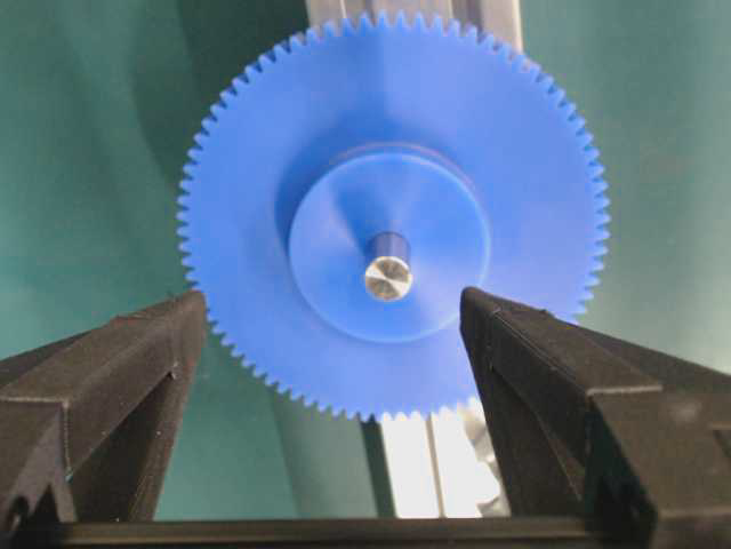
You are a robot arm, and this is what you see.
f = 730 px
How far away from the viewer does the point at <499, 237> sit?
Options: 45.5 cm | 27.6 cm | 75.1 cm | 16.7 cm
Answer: 16.7 cm
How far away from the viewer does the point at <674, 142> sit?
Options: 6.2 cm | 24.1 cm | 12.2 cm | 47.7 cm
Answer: 24.1 cm
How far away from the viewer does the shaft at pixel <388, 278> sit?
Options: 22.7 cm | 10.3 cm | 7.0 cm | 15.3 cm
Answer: 15.3 cm
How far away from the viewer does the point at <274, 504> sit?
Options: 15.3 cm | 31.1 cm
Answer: 31.1 cm
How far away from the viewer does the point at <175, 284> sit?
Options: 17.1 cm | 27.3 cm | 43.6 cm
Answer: 27.3 cm
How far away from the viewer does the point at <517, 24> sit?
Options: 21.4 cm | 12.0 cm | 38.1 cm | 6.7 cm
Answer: 21.4 cm
